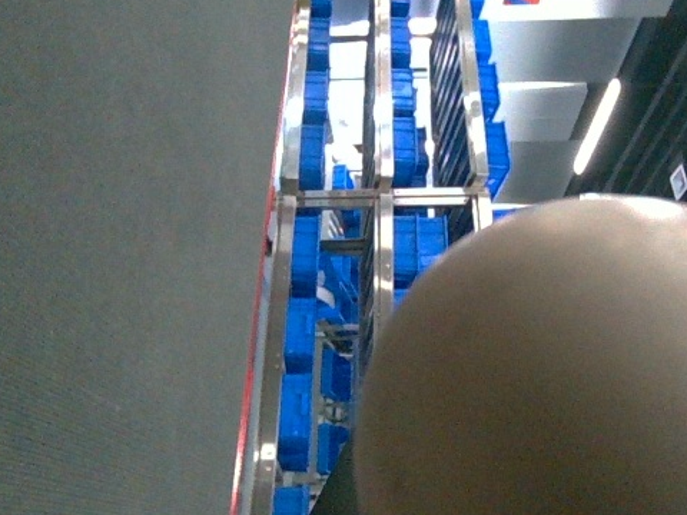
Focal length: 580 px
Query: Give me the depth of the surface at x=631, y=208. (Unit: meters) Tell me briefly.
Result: The range from the camera to the surface at x=631, y=208 is 0.089 meters.
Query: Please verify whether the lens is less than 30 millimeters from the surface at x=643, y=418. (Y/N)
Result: N.
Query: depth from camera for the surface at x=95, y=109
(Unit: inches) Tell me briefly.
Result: The distance from the camera to the surface at x=95, y=109 is 13.9 inches.
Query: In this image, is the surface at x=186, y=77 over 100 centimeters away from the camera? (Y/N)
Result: N.
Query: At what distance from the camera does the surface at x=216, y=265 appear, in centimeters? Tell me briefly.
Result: In this image, the depth of the surface at x=216, y=265 is roughly 60.7 centimeters.
